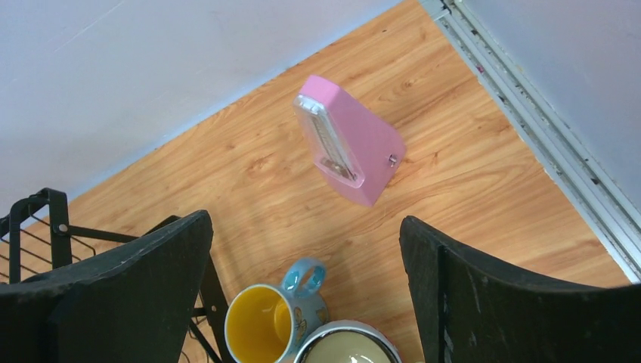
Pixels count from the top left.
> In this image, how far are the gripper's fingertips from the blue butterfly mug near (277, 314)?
334 millimeters
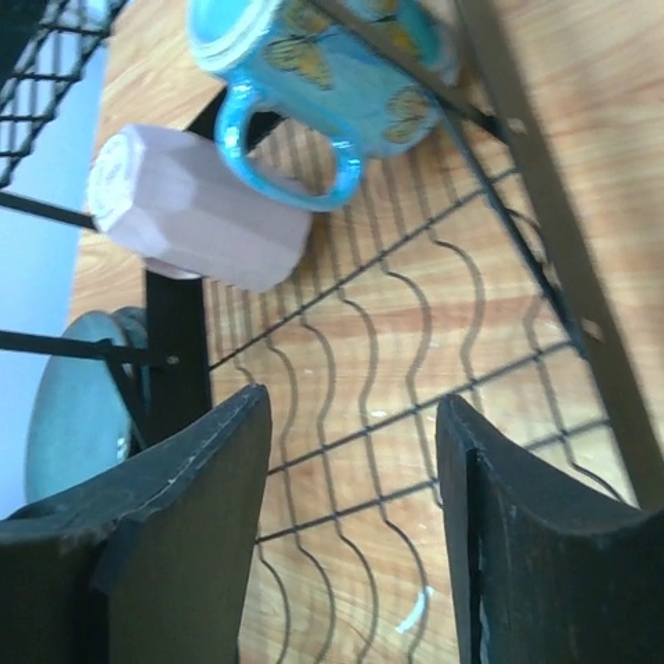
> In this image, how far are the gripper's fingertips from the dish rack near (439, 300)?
188 millimeters
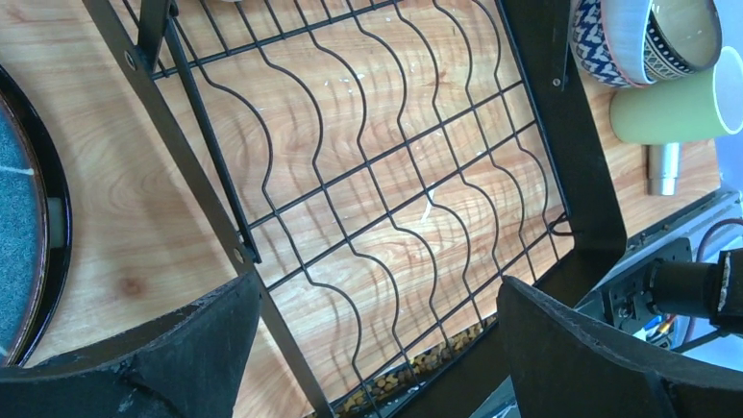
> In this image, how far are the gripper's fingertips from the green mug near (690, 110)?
399 millimeters
